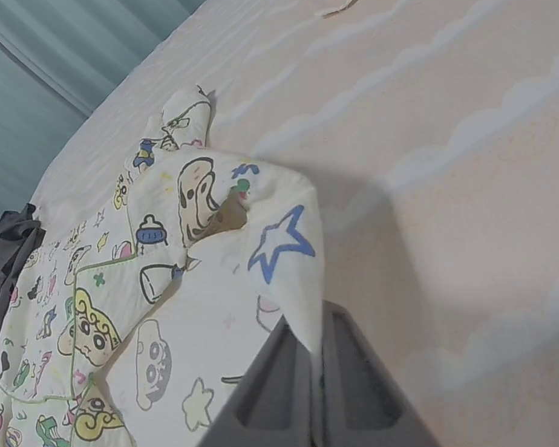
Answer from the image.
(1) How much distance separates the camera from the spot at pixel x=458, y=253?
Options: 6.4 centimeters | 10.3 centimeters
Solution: 10.3 centimeters
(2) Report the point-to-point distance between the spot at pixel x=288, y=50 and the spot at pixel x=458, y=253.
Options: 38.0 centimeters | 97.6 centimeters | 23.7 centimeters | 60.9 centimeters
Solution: 23.7 centimeters
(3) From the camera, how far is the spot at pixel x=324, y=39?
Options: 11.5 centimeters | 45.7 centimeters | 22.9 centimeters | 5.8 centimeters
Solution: 22.9 centimeters
